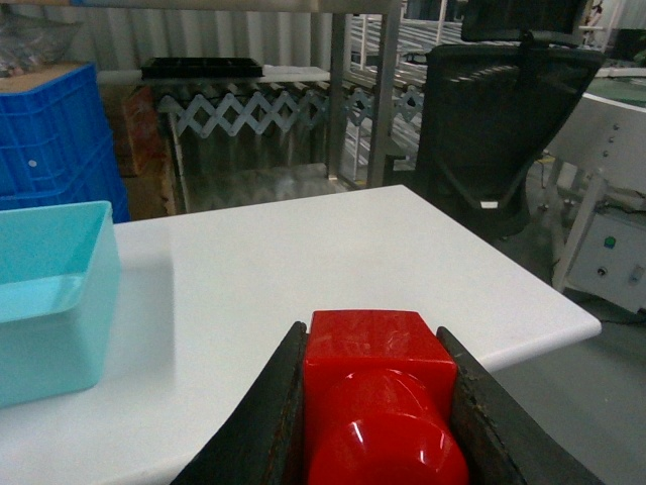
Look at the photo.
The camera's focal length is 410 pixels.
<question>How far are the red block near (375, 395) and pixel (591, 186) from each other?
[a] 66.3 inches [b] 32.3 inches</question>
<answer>a</answer>
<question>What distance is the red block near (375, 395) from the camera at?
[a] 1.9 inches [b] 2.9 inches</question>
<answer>b</answer>
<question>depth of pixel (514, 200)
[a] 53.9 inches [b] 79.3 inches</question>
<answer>a</answer>
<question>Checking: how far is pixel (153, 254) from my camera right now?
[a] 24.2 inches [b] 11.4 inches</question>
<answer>a</answer>
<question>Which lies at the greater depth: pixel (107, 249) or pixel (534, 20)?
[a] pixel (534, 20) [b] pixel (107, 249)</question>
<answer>a</answer>
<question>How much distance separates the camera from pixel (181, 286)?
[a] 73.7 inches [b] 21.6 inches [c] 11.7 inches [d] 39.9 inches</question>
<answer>b</answer>
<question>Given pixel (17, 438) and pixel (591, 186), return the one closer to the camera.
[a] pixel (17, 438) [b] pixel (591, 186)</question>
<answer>a</answer>
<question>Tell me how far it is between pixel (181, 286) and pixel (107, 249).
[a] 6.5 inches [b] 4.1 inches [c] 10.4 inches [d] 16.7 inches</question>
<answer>b</answer>
